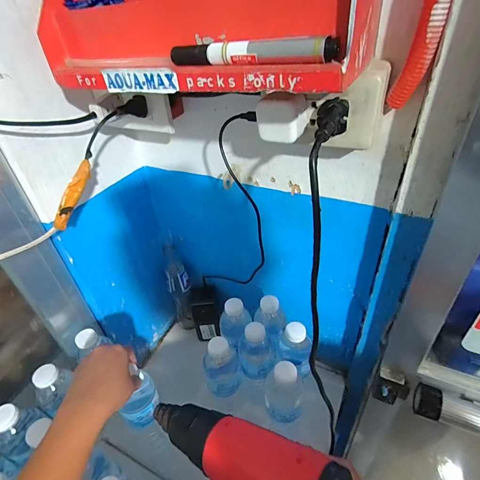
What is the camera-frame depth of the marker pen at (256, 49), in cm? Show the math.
Opposite edges: (170, 54), (339, 49)
True size across the line of sight: about 13.0 cm
Size in the image = sqrt((339 - 170)^2 + (54 - 49)^2) = 169 px
Focal length: about 310 px
Depth = focal length * true size / size in the image = 310 * 13.0 / 169 = 23.8 cm
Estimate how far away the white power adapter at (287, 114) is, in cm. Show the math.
Opposite edges: (255, 111), (312, 111)
True size across the line of sight: about 5.8 cm
Size in the image = 312 - 255 = 57 px
Depth = focal length * true size / size in the image = 310 * 5.8 / 57 = 31.5 cm
